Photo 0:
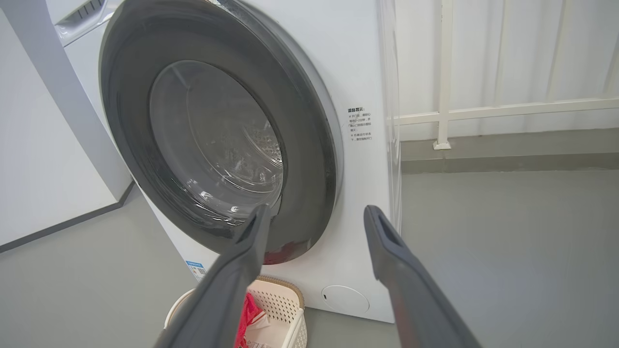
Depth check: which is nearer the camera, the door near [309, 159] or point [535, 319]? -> The door near [309, 159]
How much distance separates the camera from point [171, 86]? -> 399 mm
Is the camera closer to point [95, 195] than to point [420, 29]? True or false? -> False
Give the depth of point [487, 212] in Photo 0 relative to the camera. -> 748 mm
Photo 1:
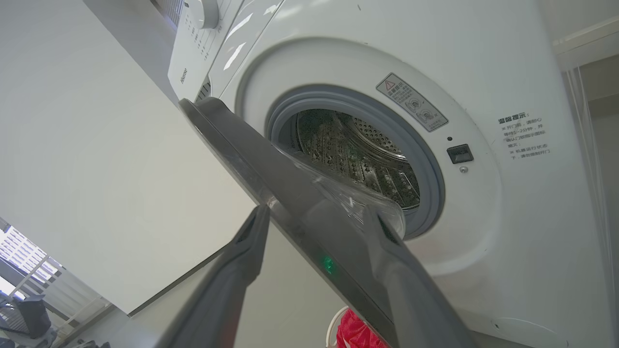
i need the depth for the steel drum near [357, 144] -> 692 mm
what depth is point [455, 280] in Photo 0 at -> 566 mm
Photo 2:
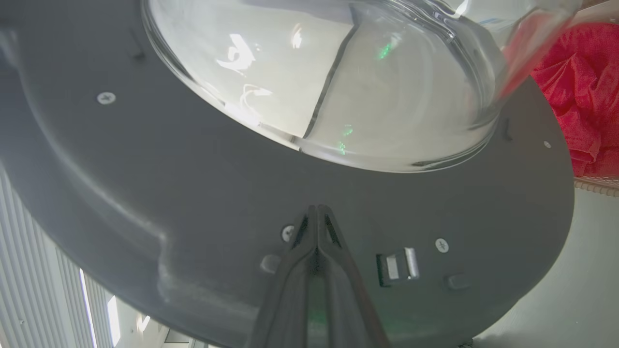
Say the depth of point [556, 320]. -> 362 mm
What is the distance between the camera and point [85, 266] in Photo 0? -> 940 mm
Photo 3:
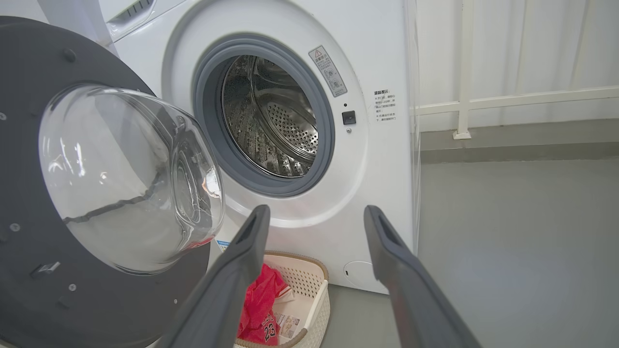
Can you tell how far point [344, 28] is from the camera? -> 313 mm
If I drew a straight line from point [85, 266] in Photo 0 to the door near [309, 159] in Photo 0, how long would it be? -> 1192 mm
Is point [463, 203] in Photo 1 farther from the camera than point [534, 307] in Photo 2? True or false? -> False
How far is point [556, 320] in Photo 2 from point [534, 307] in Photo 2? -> 37 mm
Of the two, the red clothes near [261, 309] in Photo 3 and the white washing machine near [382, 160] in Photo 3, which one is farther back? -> The red clothes
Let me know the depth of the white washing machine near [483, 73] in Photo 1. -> 180 mm
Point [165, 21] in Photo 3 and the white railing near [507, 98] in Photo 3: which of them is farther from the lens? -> The white railing near [507, 98] in Photo 3
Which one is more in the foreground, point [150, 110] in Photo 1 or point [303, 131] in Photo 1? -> Point [303, 131] in Photo 1
